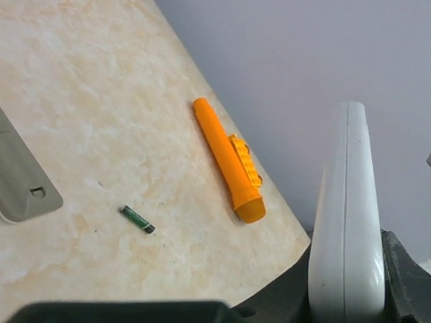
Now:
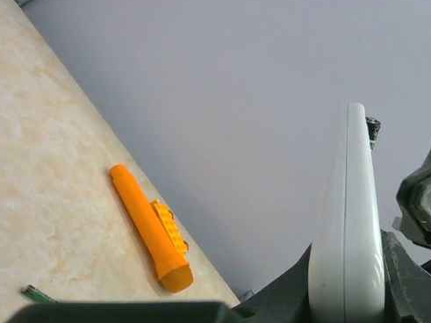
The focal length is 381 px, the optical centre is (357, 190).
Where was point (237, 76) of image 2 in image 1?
[314, 9]
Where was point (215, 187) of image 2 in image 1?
[289, 124]
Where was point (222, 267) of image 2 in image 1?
[293, 202]
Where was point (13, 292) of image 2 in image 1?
[113, 211]
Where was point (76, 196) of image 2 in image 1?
[164, 126]
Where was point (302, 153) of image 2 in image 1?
[376, 93]
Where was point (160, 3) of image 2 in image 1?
out of view
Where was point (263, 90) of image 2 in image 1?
[340, 24]
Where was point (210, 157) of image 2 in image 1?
[285, 94]
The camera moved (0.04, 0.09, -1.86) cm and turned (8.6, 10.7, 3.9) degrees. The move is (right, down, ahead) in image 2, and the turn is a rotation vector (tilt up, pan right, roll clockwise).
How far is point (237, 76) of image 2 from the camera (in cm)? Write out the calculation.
In image 1: (314, 9)
Lens distortion: small
With the camera's turn undone = (314, 9) rotated by (-8.6, -10.7, -3.9) degrees = (234, 75)
Disparity in x = 234 - 237 = -3 px, too small to triangulate
Depth by eye ≈ 77.1 cm
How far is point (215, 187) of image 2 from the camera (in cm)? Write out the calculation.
In image 1: (289, 124)
Lens distortion: small
With the camera's turn undone = (289, 124) rotated by (-8.6, -10.7, -3.9) degrees = (211, 187)
Disparity in x = 211 - 215 = -4 px, too small to triangulate
Depth by eye ≈ 81.5 cm
